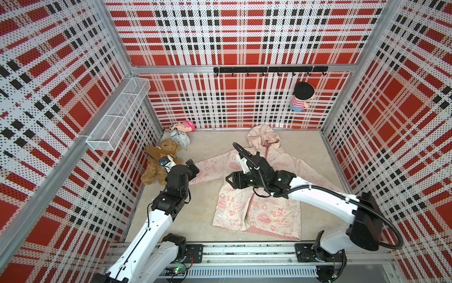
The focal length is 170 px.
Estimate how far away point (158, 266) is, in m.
0.53
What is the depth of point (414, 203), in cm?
65.0
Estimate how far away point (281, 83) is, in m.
1.01
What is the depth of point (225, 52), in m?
0.87
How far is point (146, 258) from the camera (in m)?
0.45
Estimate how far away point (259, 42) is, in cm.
83.0
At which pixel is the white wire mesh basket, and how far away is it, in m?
(104, 136), 0.693 m
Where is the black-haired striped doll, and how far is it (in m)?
(303, 91), 0.942 m
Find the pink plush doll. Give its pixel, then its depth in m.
(185, 126), 1.177 m
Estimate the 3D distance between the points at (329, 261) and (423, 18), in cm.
97.9
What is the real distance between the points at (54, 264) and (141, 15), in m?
0.97
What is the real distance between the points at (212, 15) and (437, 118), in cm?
91.8
